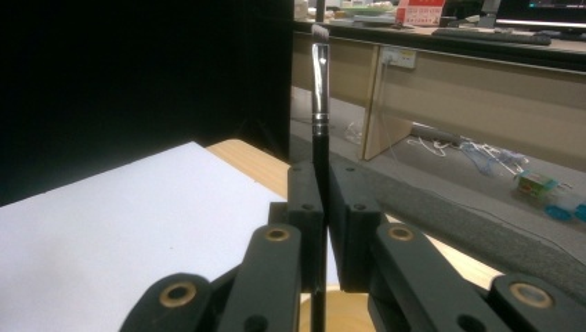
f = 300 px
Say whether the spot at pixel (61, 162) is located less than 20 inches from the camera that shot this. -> Nope
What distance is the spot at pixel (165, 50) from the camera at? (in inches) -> 37.4 inches
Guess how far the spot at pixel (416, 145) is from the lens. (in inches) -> 84.4 inches
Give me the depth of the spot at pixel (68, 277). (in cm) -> 31.7 centimeters
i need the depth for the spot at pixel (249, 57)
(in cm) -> 126.2 centimeters
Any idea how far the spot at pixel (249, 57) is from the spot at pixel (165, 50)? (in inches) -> 15.5 inches
